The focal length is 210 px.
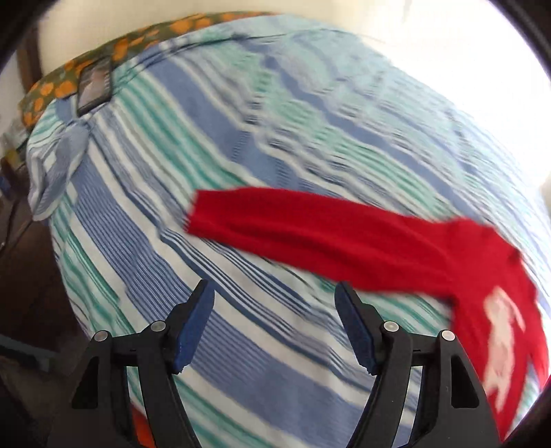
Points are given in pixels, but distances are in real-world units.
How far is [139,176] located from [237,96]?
229 mm

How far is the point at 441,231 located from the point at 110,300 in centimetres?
45.6

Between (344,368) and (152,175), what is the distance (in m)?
0.338

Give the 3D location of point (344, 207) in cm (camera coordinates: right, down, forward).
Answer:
(8.6, -2.5, 25.0)

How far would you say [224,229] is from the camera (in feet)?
0.750

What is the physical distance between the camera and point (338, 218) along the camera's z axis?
0.241 meters

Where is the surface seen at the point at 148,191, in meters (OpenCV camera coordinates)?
(-0.170, -0.050, 0.247)

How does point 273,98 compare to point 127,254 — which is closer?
point 127,254

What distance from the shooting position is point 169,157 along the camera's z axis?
0.273m

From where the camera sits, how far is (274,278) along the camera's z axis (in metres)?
0.210

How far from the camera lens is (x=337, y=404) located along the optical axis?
0.151 meters

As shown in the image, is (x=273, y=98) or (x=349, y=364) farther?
(x=273, y=98)

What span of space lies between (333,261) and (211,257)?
0.129m

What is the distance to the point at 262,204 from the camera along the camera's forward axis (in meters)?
0.242

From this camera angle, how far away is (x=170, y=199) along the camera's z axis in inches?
9.87

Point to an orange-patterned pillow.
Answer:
[120,51]

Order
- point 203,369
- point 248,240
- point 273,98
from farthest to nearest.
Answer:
1. point 273,98
2. point 248,240
3. point 203,369

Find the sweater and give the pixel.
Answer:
(499, 310)

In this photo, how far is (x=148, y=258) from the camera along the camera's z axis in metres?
0.205
